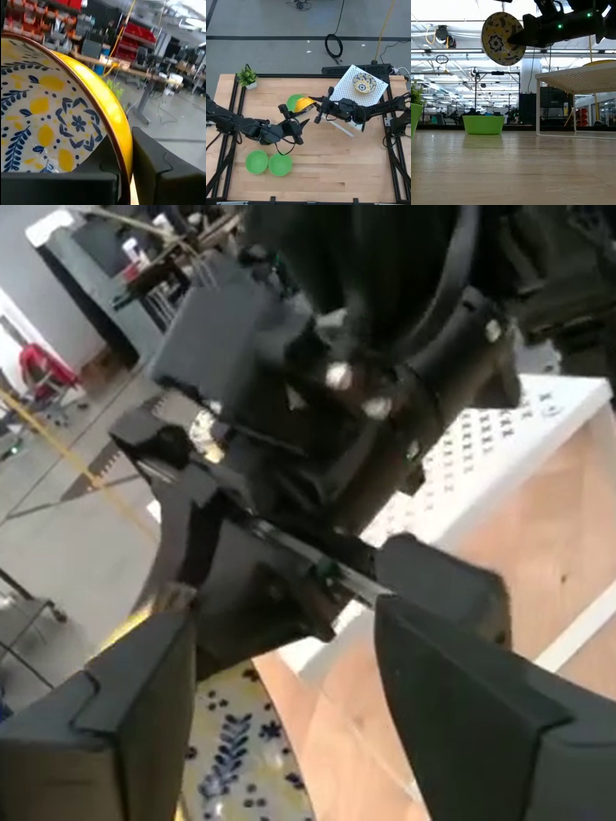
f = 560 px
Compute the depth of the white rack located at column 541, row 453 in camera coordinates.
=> 29.5 cm.
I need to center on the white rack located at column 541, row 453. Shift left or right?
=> Right.
